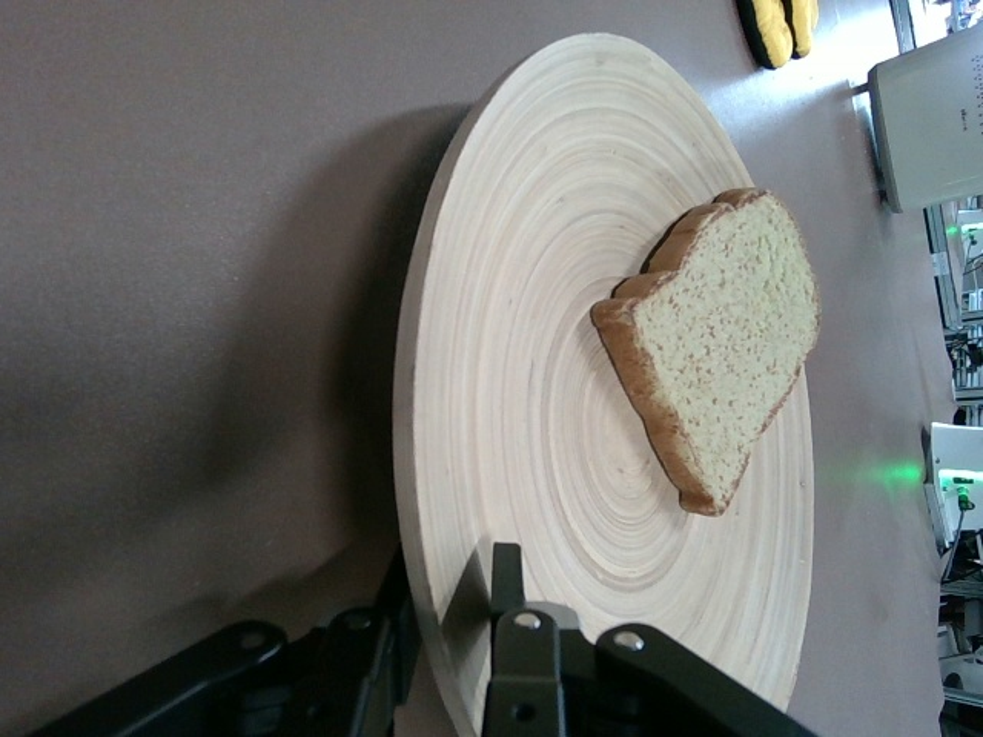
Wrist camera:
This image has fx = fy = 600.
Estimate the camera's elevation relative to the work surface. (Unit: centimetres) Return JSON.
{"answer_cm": 14.6}
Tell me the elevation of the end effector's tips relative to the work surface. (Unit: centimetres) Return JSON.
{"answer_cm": 2.3}
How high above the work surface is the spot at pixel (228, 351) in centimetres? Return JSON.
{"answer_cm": 0.0}
